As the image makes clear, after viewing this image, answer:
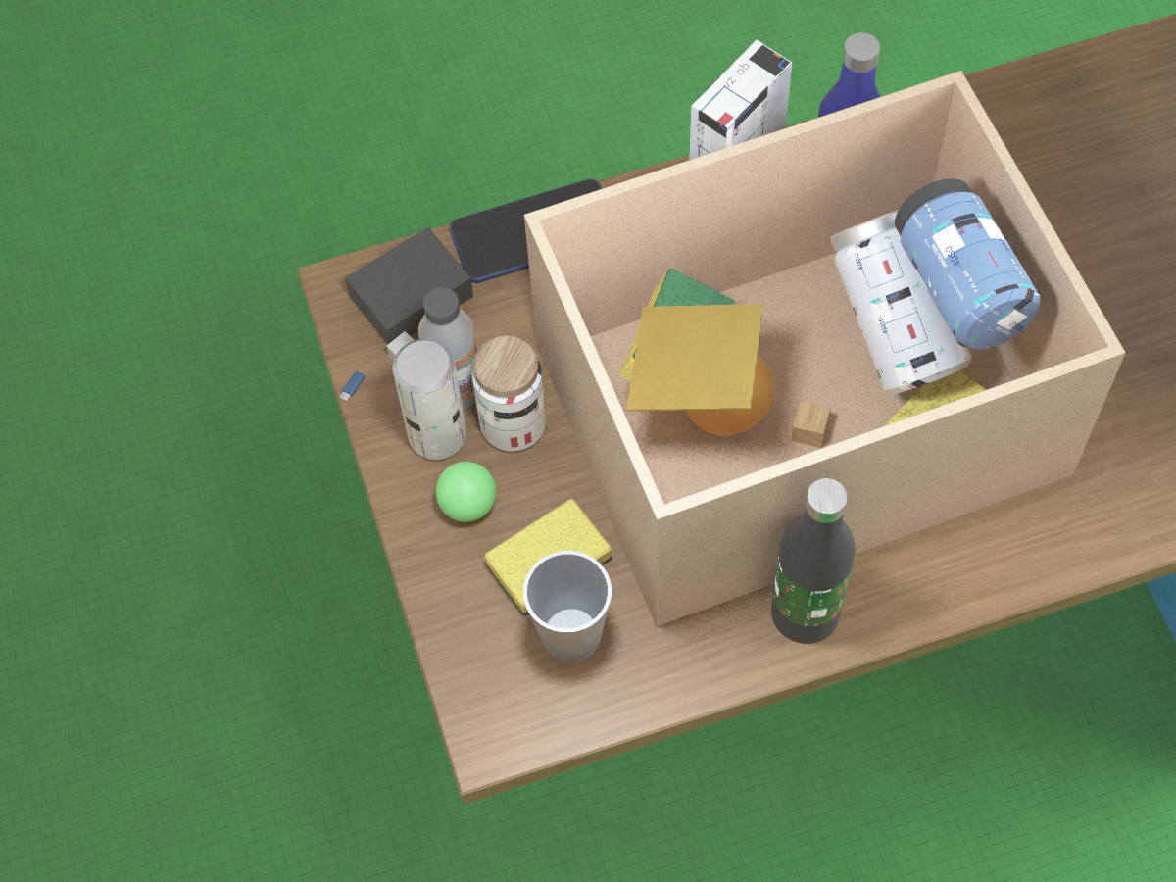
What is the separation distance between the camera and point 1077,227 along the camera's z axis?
1900 millimetres

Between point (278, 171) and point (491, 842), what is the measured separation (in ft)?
3.564

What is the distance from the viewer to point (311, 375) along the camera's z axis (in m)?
2.837

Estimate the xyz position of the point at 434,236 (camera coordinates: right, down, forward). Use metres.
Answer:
(-0.144, -0.192, 1.873)

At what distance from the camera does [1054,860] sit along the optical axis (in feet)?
8.173

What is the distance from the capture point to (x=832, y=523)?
5.037 ft

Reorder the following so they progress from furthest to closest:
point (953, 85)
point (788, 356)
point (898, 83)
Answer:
point (898, 83) → point (788, 356) → point (953, 85)

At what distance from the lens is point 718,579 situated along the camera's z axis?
1.684 m

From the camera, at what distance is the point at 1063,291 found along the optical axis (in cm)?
163.8

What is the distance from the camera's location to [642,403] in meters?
1.657

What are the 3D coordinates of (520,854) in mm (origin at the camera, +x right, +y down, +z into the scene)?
(-85, 520, 2513)

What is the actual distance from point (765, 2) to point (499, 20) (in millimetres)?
418

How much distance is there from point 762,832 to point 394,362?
106.3 centimetres

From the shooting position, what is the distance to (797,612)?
65.34 inches

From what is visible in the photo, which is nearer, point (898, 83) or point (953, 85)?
point (953, 85)

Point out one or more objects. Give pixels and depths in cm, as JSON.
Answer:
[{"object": "box", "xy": [406, 284], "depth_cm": 184.9}, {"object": "plug", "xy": [352, 385], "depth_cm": 183.6}]

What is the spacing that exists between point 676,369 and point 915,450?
0.692ft

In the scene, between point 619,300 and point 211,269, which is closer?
point 619,300
